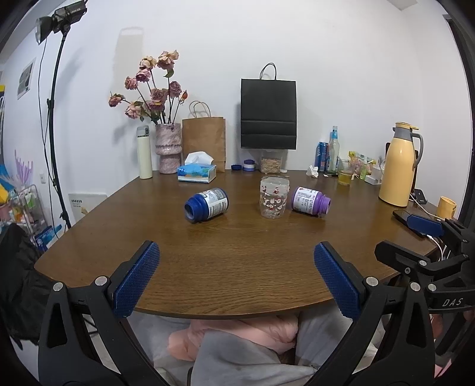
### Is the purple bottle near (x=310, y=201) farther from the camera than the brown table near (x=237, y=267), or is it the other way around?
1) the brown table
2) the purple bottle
2) the purple bottle

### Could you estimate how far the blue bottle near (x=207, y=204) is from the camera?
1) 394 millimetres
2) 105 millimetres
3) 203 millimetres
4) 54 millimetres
1) 394 millimetres

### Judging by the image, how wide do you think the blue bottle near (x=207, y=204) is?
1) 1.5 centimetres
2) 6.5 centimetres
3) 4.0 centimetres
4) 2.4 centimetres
2) 6.5 centimetres

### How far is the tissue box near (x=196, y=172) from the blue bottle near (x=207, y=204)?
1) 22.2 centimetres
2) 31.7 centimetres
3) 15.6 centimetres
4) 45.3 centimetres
2) 31.7 centimetres

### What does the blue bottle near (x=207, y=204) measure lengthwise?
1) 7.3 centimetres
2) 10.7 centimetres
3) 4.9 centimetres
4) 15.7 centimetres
2) 10.7 centimetres

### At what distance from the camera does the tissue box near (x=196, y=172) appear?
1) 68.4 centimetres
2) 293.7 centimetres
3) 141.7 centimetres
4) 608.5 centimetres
1) 68.4 centimetres

